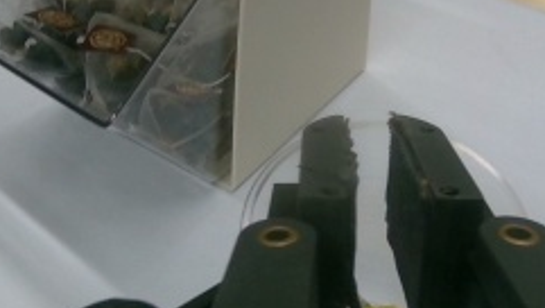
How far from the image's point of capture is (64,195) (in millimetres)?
255

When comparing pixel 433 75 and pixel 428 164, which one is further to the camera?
pixel 433 75

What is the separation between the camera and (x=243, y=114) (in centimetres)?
22.3

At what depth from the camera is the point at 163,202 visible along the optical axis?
248 mm

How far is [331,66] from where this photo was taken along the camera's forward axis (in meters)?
0.270

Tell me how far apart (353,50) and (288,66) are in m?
0.065

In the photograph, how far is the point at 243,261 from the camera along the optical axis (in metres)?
0.068

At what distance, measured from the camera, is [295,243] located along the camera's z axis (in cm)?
7.2

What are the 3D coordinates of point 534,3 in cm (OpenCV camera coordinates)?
(21.9, -12.5, 38.3)

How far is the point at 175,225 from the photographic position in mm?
238

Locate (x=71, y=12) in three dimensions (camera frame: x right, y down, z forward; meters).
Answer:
(-0.096, -0.069, 0.243)

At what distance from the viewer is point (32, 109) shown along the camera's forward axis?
0.993 feet

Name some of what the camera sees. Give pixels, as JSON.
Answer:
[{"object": "clear box", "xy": [136, 55]}]

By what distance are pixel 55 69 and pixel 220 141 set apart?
0.078 meters

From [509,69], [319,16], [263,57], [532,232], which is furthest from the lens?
[509,69]

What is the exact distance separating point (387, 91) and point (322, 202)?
0.225 metres

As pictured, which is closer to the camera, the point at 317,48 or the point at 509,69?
the point at 317,48
